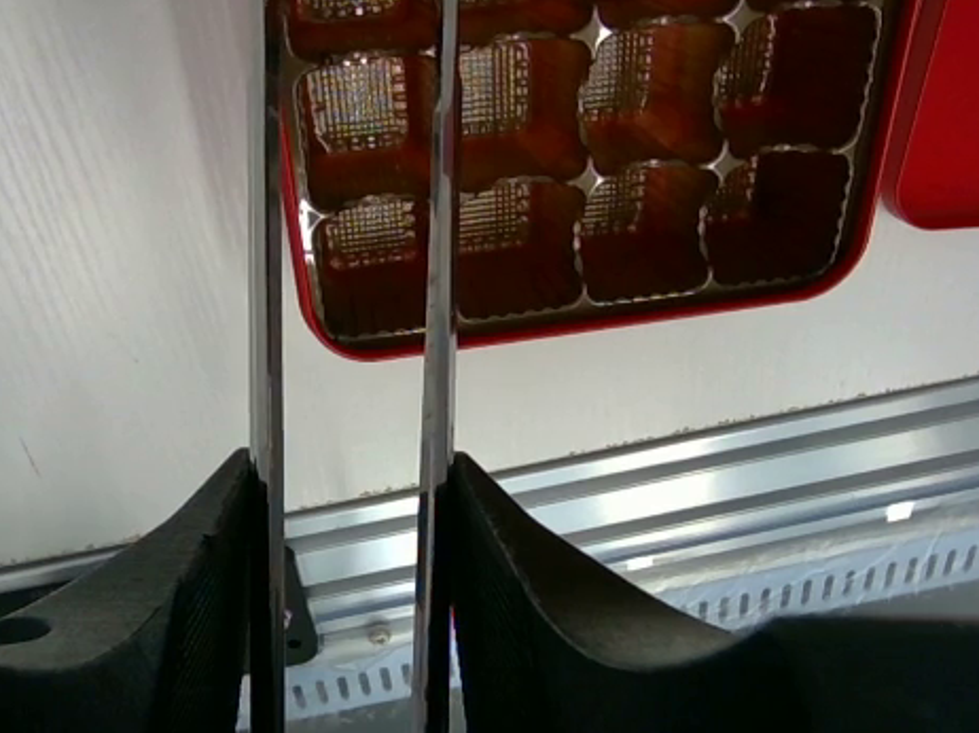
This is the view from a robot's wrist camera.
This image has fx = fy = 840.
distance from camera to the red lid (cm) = 31.8
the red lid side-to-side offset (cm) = right 23.8
